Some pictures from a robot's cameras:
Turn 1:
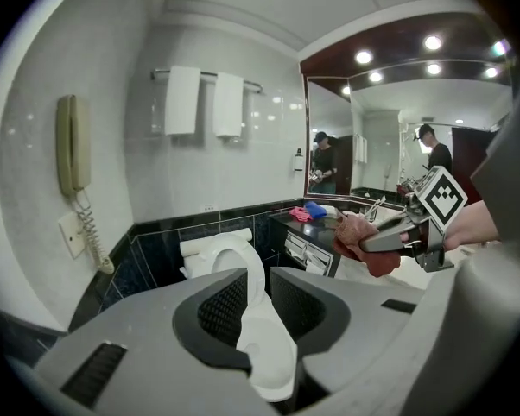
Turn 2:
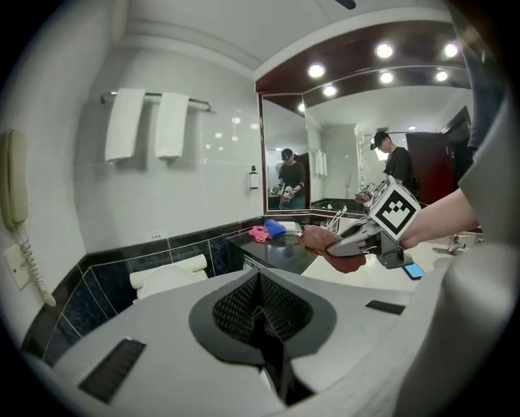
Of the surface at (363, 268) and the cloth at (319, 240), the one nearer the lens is the cloth at (319, 240).
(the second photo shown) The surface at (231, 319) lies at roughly 6.5 cm from the camera.
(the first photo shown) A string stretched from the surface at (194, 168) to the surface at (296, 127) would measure 78.0 cm.
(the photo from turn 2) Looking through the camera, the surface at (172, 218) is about 56.2 cm away.
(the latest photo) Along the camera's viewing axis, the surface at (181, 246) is 60.1 cm out.
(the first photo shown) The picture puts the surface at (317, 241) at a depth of 59.5 cm.
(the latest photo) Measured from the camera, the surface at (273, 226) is 79.3 cm away.
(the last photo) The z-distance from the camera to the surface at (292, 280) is 8.4 cm.
